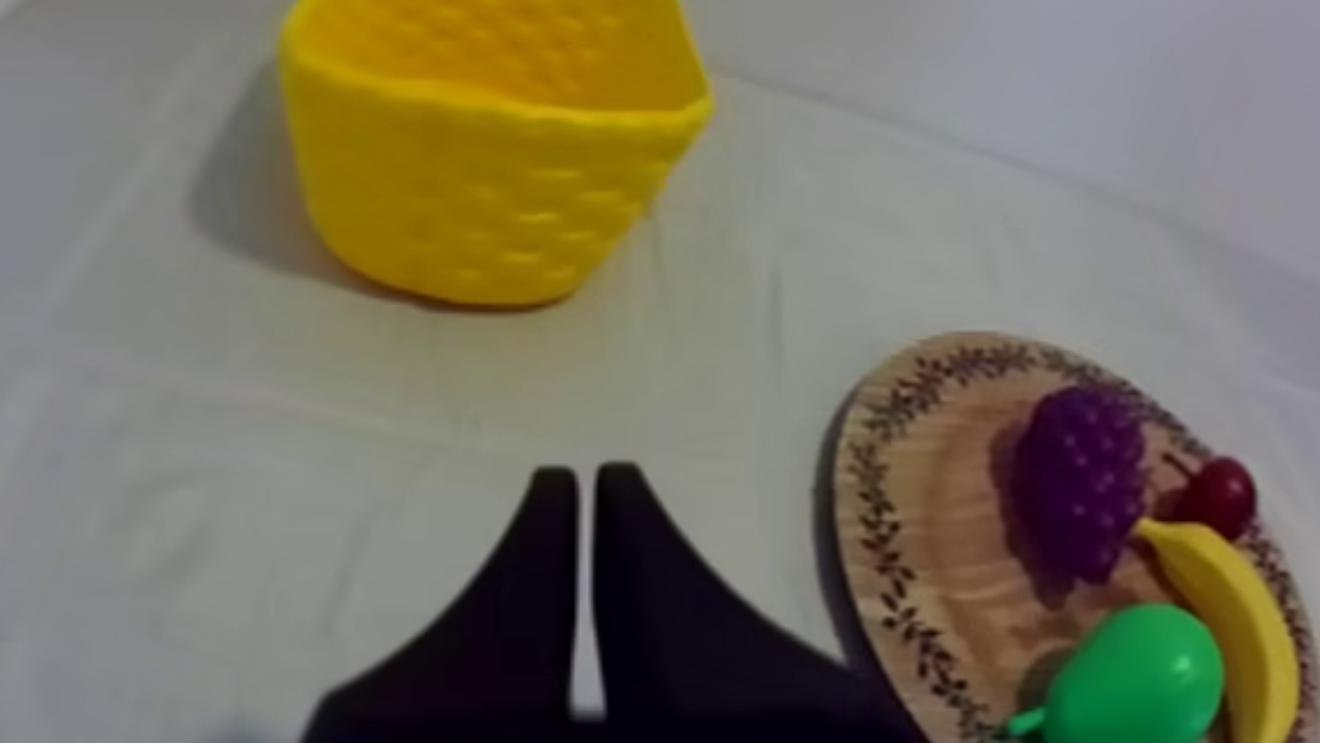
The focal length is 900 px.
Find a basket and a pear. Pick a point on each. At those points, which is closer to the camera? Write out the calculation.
Basket: at (490, 102), depth ~ 33.4 cm
Pear: at (1136, 686), depth ~ 27.4 cm
Depths: 27.4 < 33.4
Closer to the camera: pear
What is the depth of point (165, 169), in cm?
46.1
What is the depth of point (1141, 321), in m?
0.58
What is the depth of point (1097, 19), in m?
0.63
